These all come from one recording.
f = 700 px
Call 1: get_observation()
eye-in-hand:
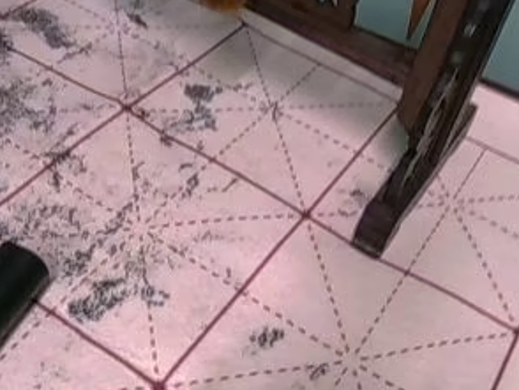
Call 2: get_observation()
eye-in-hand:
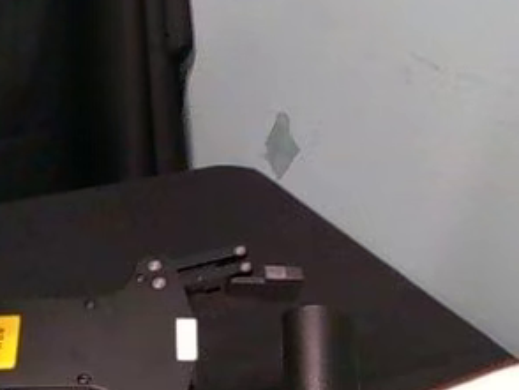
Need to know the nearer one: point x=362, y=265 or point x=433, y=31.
point x=433, y=31

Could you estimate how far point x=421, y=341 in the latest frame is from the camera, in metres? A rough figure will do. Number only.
0.50

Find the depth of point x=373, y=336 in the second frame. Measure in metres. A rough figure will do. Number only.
0.51

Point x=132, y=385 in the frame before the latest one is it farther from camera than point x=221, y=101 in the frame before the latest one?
no

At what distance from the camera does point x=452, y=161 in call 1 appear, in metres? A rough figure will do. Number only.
0.34

